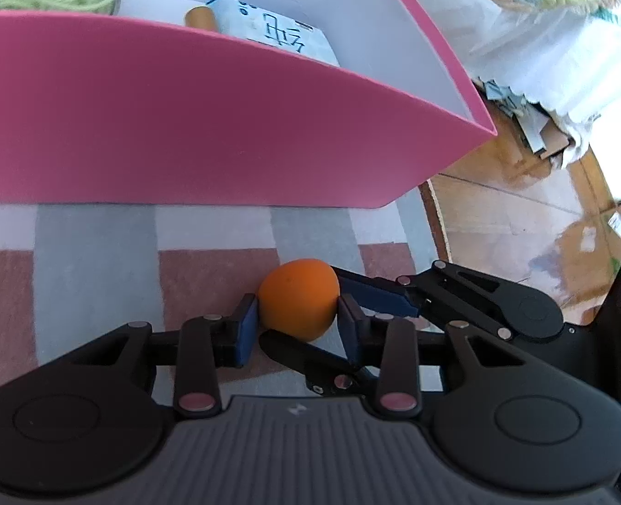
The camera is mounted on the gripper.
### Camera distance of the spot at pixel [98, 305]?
Approx. 13.5 centimetres.

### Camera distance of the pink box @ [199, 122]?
Approx. 11.1 centimetres.

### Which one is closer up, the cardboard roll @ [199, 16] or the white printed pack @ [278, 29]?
The cardboard roll.

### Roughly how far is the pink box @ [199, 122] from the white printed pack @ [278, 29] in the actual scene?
Approx. 18.8 centimetres.

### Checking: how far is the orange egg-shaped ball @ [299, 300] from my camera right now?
Approx. 15.5 centimetres.

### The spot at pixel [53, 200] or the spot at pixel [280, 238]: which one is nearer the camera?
The spot at pixel [53, 200].

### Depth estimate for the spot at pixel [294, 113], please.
Approx. 11.9 centimetres.

